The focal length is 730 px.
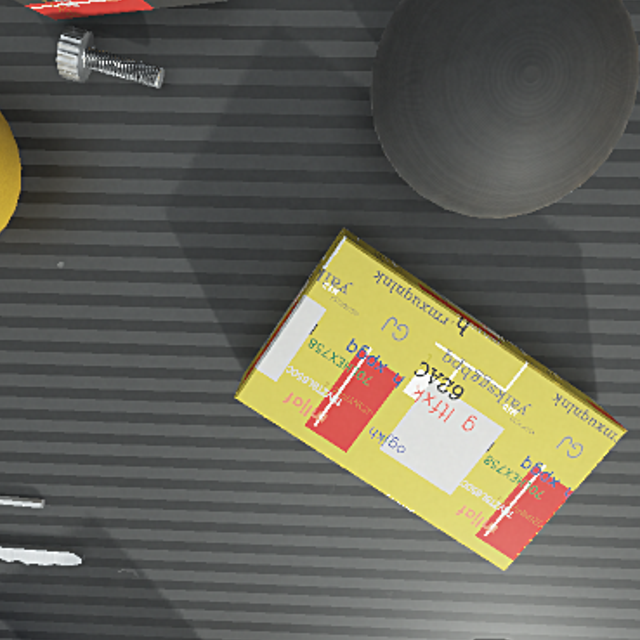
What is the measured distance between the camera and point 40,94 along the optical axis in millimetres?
224

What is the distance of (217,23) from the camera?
0.22 meters

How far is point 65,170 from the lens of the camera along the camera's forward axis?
22.9 centimetres

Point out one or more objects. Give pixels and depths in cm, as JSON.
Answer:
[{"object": "ball", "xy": [505, 78], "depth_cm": 16.0}, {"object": "bolt", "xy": [89, 58], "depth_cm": 21.3}, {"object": "box", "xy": [425, 403], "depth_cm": 21.7}]

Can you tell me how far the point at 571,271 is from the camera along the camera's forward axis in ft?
0.76

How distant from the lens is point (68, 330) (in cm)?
24.0

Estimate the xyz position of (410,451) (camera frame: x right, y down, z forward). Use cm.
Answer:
(2.7, 4.0, 22.0)

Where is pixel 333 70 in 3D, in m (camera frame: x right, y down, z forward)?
(0.004, -0.073, 0.221)

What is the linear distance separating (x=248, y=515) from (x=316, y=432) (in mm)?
55

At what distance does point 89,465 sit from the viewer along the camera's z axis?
9.88 inches

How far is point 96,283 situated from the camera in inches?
9.32

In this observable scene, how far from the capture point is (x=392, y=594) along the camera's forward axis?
0.851 feet
